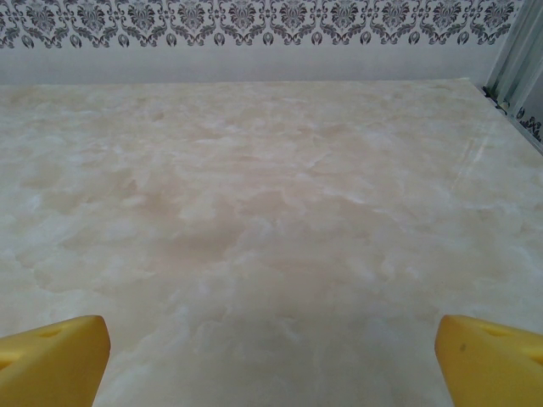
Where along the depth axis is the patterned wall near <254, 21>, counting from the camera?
15.6 in.
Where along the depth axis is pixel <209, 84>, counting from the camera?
16.3 in.
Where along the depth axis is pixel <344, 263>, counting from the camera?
8.7 in.
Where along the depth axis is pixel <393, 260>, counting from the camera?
8.8 in.
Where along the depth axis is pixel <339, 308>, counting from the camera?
7.8 in.
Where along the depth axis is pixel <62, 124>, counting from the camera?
13.8 in.
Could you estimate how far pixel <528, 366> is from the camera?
2.5 in.
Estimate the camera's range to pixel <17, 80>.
17.2 in.
